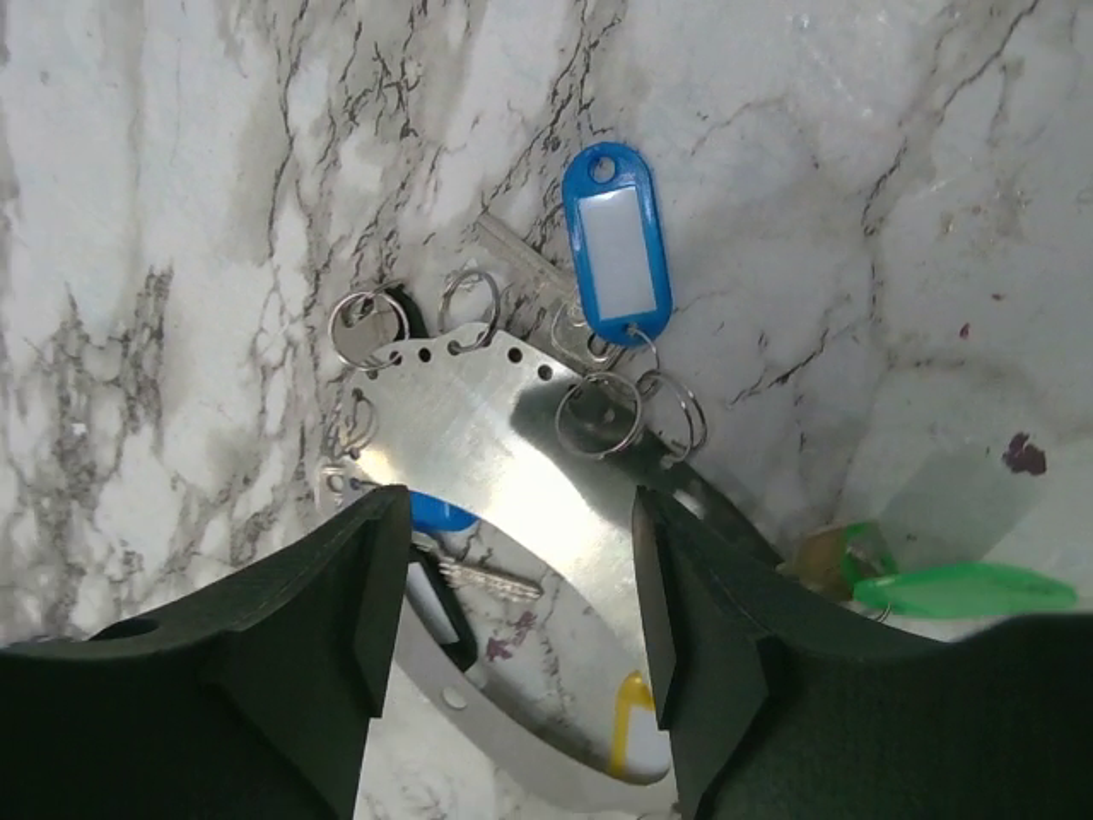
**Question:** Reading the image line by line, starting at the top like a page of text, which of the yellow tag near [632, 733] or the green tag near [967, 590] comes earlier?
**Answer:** the green tag

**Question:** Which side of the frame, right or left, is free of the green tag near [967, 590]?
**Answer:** left

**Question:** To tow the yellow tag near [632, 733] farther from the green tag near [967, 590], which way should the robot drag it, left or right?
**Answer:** left

